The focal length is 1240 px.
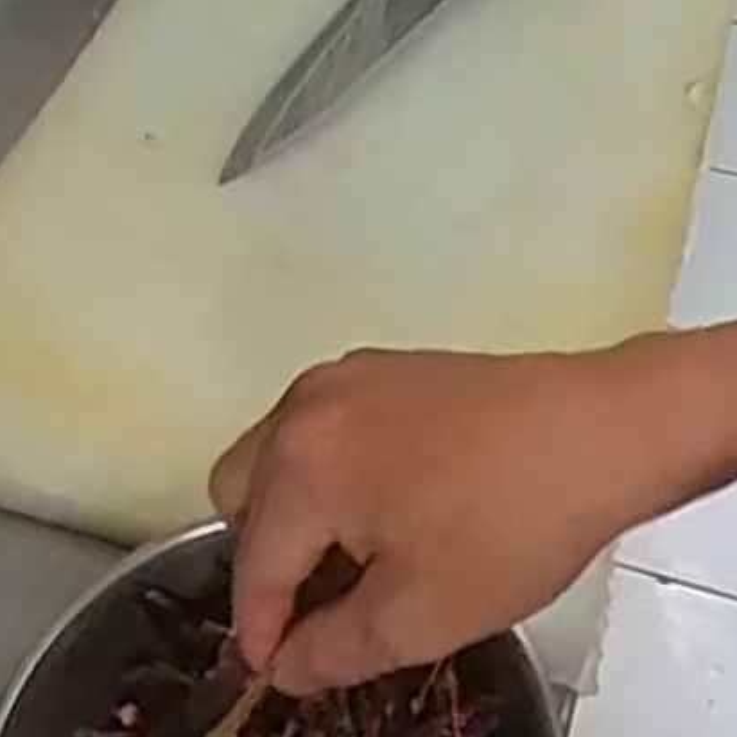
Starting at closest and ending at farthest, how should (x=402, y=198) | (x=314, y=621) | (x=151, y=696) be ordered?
(x=314, y=621) → (x=151, y=696) → (x=402, y=198)

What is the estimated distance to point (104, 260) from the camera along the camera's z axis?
1.733 feet

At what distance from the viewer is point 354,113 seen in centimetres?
56.9

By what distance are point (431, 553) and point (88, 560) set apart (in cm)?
22.9

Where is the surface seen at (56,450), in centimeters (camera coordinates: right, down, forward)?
(-11.8, 3.1, 48.5)

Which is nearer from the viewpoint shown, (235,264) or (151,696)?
(151,696)

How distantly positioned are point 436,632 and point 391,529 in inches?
1.15

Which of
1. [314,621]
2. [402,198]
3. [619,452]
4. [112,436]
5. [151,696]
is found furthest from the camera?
[402,198]

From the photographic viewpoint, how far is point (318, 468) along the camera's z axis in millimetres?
310

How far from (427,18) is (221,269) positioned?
0.175 meters

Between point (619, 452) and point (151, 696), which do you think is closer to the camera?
point (619, 452)

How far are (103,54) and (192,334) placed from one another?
0.160 metres

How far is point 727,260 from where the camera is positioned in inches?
62.73

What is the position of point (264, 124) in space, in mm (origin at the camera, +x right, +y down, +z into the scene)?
(-49, -114, 576)

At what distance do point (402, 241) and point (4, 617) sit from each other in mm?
222

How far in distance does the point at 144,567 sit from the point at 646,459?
189 millimetres

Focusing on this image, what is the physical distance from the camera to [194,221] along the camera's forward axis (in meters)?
0.542

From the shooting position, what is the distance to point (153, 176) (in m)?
0.552

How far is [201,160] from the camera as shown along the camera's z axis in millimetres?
561

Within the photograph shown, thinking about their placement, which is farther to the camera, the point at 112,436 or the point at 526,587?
the point at 112,436

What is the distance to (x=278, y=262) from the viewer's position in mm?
528

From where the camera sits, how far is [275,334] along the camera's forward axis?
0.508 meters

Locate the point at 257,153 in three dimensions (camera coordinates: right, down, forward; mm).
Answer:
(-51, -99, 568)
